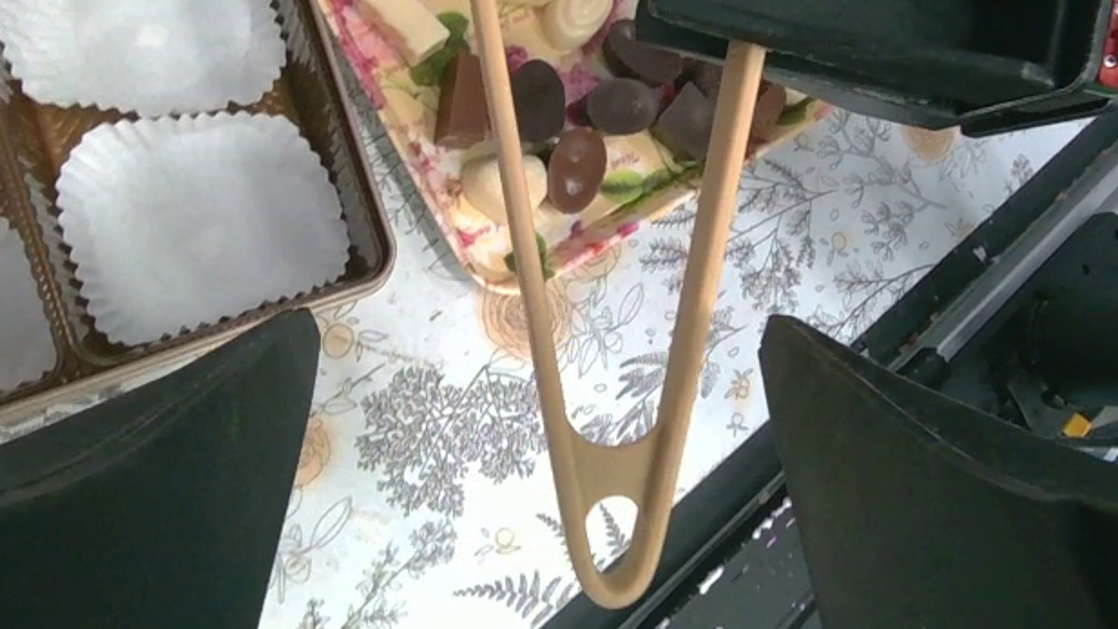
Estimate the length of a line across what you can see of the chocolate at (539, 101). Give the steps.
Physical span ≈ 3.5 cm
Edges: (533, 60), (545, 142)
Apparent span = √((545 − 533)² + (142 − 60)²) = 83 px
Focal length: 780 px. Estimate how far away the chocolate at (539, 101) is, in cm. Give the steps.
Distance = focal length × physical span / apparent span = 780 × 3.5 / 83 = 32.9 cm
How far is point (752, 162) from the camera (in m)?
0.385
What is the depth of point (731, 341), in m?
0.364
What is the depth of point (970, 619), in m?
0.077
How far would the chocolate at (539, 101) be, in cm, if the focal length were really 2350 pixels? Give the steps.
Distance = focal length × physical span / apparent span = 2350 × 3.5 / 83 = 99.1 cm
